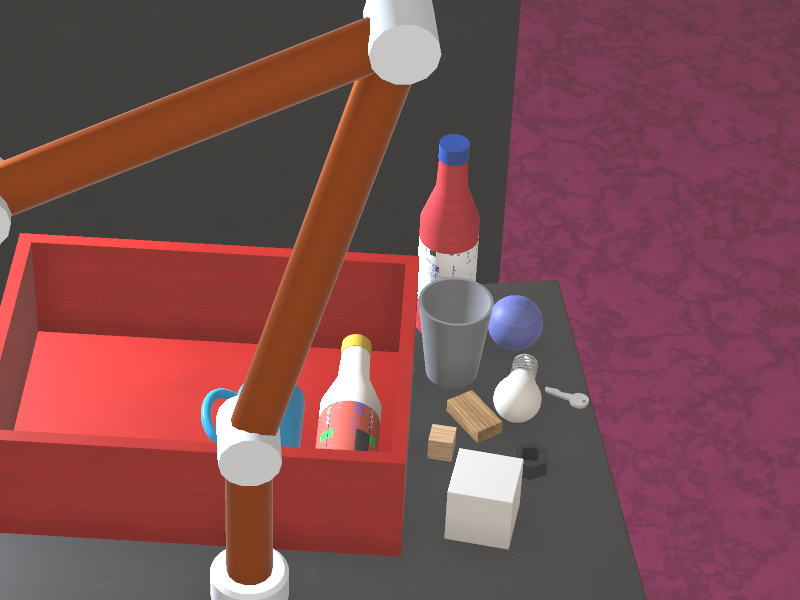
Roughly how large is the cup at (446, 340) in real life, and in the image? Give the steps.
Real size ≈ 11.0 cm
Edges: (436, 384), (461, 278)
Size in the image = √((461 - 436)² + (384 - 278)²) = 109 px
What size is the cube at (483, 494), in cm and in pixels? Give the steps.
Real size ≈ 8.5 cm
Edges: (475, 543), (490, 454)
Size in the image = √((490 - 475)² + (543 - 454)²) = 90 px
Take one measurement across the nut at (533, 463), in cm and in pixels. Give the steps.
Real size ≈ 3.6 cm
Edges: (527, 443), (538, 476)
Size in the image = √((538 - 527)² + (476 - 443)²) = 35 px
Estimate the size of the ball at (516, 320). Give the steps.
Real size ≈ 5.5 cm
Edges: (510, 349), (522, 296)
Size in the image = √((522 - 510)² + (349 - 296)²) = 54 px
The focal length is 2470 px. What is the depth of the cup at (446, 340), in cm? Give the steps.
Depth = focal length × real size / size in the image = 2470 × 11.0 / 109 = 249.3 cm
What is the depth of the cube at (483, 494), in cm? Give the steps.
Depth = focal length × real size / size in the image = 2470 × 8.5 / 90 = 233.3 cm
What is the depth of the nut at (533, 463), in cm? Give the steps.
Depth = focal length × real size / size in the image = 2470 × 3.6 / 35 = 254.1 cm
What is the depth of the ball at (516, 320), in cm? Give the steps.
Depth = focal length × real size / size in the image = 2470 × 5.5 / 54 = 251.6 cm
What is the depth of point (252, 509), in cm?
216.4
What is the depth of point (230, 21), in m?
2.786
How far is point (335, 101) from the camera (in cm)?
287.6
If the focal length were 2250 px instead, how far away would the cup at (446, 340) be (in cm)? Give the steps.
Depth = focal length × real size / size in the image = 2250 × 11.0 / 109 = 227.1 cm
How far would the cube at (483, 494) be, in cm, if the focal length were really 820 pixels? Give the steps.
Depth = focal length × real size / size in the image = 820 × 8.5 / 90 = 77.4 cm
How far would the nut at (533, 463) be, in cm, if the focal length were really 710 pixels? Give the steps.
Depth = focal length × real size / size in the image = 710 × 3.6 / 35 = 73.0 cm
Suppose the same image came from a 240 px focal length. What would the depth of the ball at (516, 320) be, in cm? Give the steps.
Depth = focal length × real size / size in the image = 240 × 5.5 / 54 = 24.4 cm
